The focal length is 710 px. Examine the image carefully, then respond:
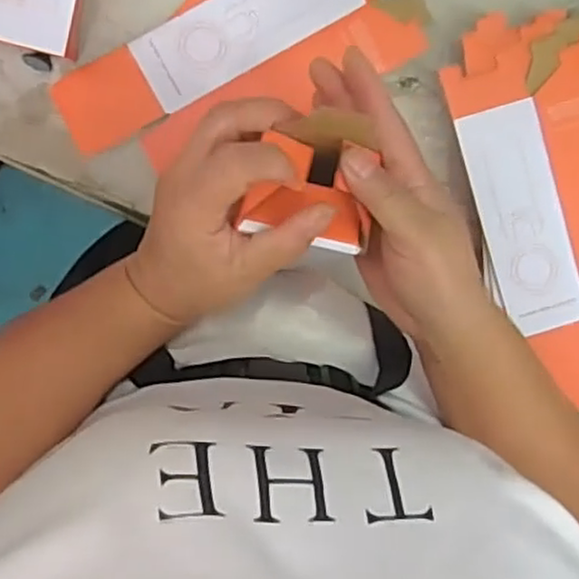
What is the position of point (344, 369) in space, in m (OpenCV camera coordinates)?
(0.032, 0.043, 0.408)

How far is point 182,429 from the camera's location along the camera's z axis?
242 millimetres

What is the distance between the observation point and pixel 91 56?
524mm

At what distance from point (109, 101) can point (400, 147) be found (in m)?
0.265

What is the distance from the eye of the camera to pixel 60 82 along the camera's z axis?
522 mm

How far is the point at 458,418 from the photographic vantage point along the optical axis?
1.263 feet

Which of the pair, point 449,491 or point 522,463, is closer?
point 449,491

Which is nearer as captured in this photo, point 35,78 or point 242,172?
point 242,172

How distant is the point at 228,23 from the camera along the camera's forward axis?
518 millimetres

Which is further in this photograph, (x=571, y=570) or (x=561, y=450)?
(x=561, y=450)

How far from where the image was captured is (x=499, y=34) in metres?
0.504

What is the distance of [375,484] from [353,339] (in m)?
0.176

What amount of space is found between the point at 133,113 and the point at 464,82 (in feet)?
0.817

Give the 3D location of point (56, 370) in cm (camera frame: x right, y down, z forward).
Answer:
(-11.6, 3.8, 36.3)

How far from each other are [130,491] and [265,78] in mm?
366

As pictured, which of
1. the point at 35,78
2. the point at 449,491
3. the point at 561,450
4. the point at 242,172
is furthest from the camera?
the point at 35,78

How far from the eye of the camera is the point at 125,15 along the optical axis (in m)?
0.520

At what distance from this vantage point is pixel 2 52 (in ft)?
1.690

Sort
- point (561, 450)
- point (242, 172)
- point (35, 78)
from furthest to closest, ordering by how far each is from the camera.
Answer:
point (35, 78) → point (561, 450) → point (242, 172)

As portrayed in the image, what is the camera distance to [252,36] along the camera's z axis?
1.696 ft

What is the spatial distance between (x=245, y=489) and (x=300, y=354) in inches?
6.91

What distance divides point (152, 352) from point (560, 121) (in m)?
0.338

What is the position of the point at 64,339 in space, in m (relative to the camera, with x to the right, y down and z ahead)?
(-0.114, 0.024, 0.369)
